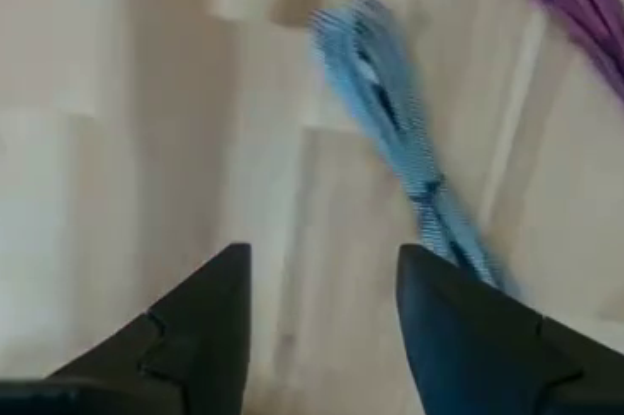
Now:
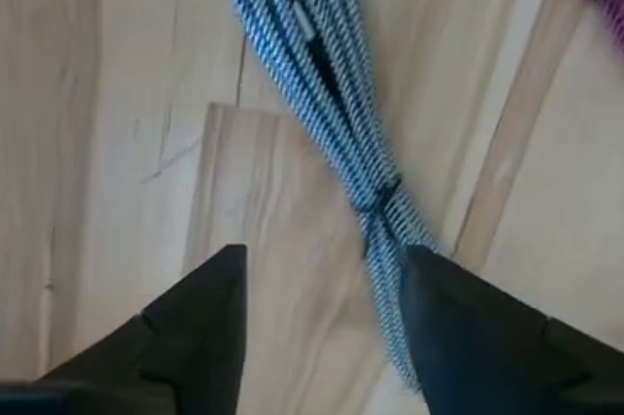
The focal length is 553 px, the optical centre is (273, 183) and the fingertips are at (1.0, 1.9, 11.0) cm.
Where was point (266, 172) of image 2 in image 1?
[347, 174]
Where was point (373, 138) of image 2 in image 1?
[421, 150]
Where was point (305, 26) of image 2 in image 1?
[371, 75]
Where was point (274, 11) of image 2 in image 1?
[349, 66]
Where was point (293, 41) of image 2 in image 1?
[363, 85]
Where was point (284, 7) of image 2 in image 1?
[356, 63]
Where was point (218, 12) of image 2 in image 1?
[310, 68]
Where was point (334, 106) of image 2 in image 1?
[392, 128]
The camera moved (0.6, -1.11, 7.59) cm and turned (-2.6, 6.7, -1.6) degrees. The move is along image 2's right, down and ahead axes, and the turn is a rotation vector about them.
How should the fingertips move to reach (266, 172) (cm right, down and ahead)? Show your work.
Match in image 1: (347, 174)
Lens distortion: small
With the camera's turn undone = (347, 174) rotated by (2.6, -6.7, 1.6) degrees = (283, 150)
Parallax in y = 150 − 172 = -22 px
Pixels from centre = 150 − 183 = -33 px
Depth = (focal length × move down − pixels from centre × move ahead) ÷ parallax = (553 × (-1.11) − (-33) × 7.59) ÷ (-22) = (-613.83 − (-250.47)) ÷ (-22) = -363.36 ÷ (-22) = 16.5 cm
Right of the camera = (x − centre x) × depth ÷ focal length = (266 − 273) × 16.5 ÷ 553 = -0.2 cm
Down from the camera = (y − centre y) × depth ÷ focal length = (172 − 183) × 16.5 ÷ 553 = -0.3 cm
Offset = (right, down, depth) − fingertips = (-0.2, -0.3, 16.5) − (1.0, 1.9, 11.0) = (-1.2, -2.2, 5.5) cm
Between the fingers? no
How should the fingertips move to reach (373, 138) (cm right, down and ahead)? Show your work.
Match in image 1: (421, 150)
Lens distortion: small
With the camera's turn undone = (421, 150) rotated by (2.6, -6.7, 1.6) degrees = (355, 129)
Parallax in x = 355 − 373 = -18 px
Pixels from centre = 355 − 273 = 82 px
Depth = (focal length × move right − pixels from centre × move ahead) ÷ parallax = (553 × 0.6 − 82 × 7.59) ÷ (-18) = (331.8 − 622.38) ÷ (-18) = -290.58 ÷ (-18) = 16.1 cm
Right of the camera = (x − centre x) × depth ÷ focal length = (373 − 273) × 16.1 ÷ 553 = 2.9 cm
Down from the camera = (y − centre y) × depth ÷ focal length = (138 − 183) × 16.1 ÷ 553 = -1.3 cm
Offset = (right, down, depth) − fingertips = (2.9, -1.3, 16.1) − (1.0, 1.9, 11.0) = (1.9, -3.2, 5.1) cm
Between the fingers? no
